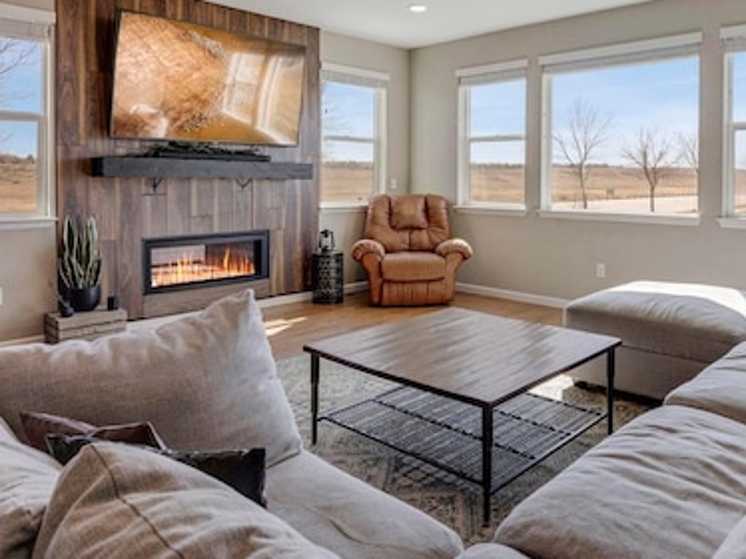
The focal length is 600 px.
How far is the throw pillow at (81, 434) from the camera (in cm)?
108.8
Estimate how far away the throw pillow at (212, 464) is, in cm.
98.1
